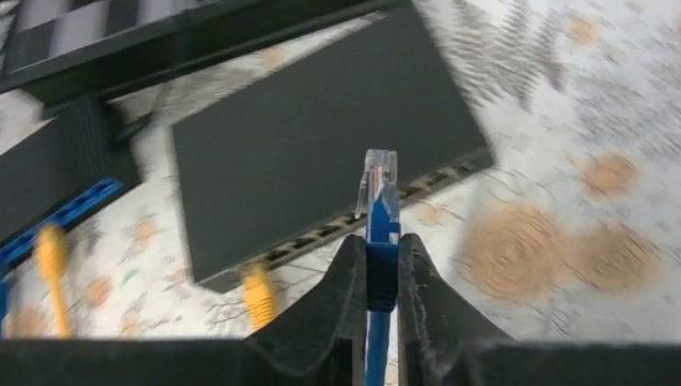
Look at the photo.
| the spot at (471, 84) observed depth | 10.9in |
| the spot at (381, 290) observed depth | 4.9in |
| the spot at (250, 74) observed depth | 13.5in |
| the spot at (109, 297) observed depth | 12.6in |
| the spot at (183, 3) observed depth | 13.2in |
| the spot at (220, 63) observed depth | 14.0in |
